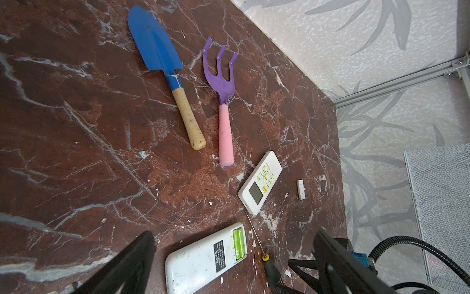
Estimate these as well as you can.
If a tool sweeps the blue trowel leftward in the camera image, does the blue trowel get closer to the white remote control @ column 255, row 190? no
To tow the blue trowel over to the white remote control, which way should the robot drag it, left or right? right
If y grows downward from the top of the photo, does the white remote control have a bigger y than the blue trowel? yes
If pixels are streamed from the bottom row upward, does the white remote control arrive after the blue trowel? no
